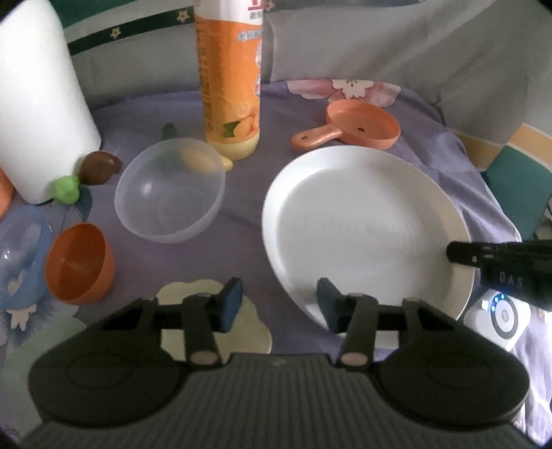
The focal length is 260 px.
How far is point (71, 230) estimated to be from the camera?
0.519 ft

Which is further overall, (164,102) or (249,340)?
(164,102)

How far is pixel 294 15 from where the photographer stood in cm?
20.9

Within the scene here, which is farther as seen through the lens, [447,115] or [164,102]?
[447,115]

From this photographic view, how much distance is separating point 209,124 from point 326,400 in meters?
0.232

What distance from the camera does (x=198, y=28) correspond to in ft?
0.491

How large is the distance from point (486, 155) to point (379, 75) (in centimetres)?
23.2

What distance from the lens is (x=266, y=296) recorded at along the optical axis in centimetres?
17.3

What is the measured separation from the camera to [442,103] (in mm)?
345

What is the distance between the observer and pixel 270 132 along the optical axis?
274mm

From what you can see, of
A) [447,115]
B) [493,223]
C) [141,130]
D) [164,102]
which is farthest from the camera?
[447,115]

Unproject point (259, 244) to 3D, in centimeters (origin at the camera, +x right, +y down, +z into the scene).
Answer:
(-1.4, 1.8, 19.6)

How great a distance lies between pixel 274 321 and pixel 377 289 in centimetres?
7.6

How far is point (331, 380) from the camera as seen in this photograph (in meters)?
0.051

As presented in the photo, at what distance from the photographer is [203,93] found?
0.200 metres

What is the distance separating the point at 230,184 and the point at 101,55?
256mm

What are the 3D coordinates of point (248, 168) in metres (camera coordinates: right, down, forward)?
(-0.028, -0.051, 0.242)

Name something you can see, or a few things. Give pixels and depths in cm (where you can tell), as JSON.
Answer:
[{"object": "large white plate", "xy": [362, 227], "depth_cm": 19.7}, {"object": "clear bowl", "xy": [171, 194]}, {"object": "white thermos jug", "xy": [37, 96]}, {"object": "blue bowl", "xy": [19, 255]}, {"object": "orange handled strainer", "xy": [358, 125], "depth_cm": 28.8}, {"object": "small pale yellow scalloped plate", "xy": [251, 331], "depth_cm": 15.6}]
